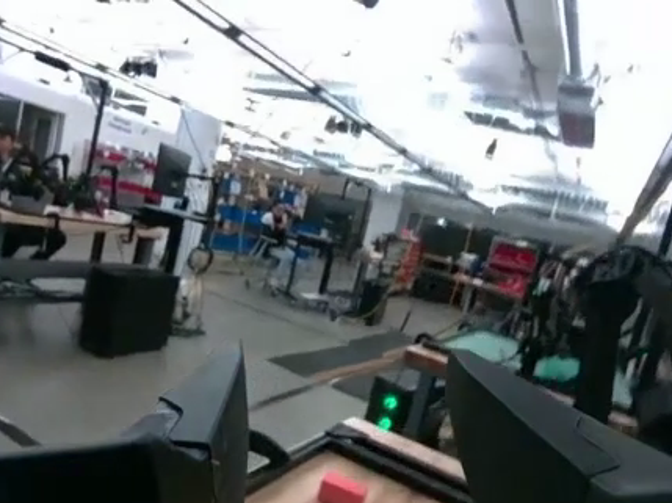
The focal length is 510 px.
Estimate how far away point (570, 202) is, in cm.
485.1
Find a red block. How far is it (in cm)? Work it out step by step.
Location: (340, 491)
Edge pixels: (322, 485), (364, 502)
Span in pixels = √((364 - 322)² + (502 - 485)²) = 45 px
True span ≈ 6.2 cm
Depth = focal length × true span / span in pixels = 510 × 6.2 / 45 = 70.3 cm
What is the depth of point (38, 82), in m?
4.40
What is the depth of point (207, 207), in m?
4.59
